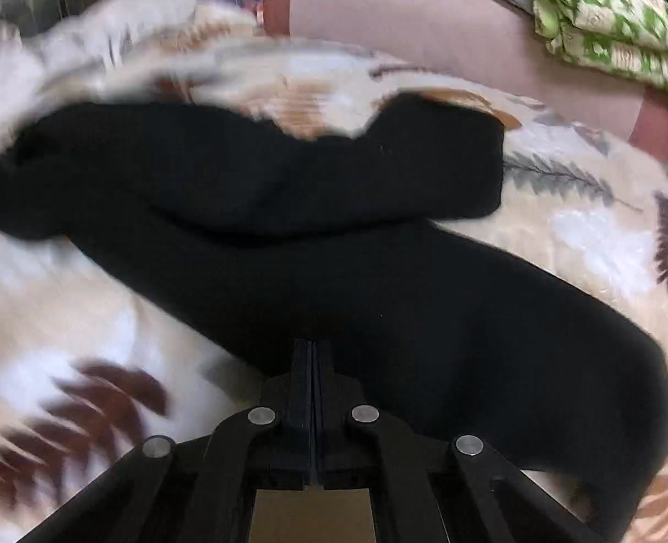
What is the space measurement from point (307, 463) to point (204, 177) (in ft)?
0.504

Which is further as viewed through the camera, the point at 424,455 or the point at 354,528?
the point at 354,528

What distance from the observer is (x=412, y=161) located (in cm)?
20.5

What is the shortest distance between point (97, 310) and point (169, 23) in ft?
2.232

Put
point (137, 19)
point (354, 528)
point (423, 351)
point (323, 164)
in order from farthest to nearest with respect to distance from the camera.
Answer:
1. point (137, 19)
2. point (323, 164)
3. point (423, 351)
4. point (354, 528)

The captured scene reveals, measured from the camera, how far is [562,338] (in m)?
0.130

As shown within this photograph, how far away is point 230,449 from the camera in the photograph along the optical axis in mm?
63

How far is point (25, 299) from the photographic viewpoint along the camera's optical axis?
145 mm

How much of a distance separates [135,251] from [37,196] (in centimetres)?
11.8

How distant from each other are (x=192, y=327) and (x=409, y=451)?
0.122m

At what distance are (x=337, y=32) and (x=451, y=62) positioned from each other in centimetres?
20.4

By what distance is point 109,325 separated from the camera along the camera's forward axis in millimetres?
146

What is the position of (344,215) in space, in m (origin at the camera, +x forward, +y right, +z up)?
(0.172, 0.005, 0.029)

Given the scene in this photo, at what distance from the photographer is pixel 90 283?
160 millimetres

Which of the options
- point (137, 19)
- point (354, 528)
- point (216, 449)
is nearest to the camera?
point (216, 449)

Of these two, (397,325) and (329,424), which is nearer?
(329,424)

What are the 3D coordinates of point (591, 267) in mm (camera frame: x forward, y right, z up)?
(177, 171, 1)

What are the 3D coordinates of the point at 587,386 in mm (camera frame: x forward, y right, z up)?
(115, 115, -52)

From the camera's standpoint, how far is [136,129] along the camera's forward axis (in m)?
0.184

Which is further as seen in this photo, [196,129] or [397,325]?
[196,129]

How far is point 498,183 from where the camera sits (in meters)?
0.225

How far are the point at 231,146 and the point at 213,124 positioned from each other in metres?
0.030

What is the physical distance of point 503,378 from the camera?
125mm
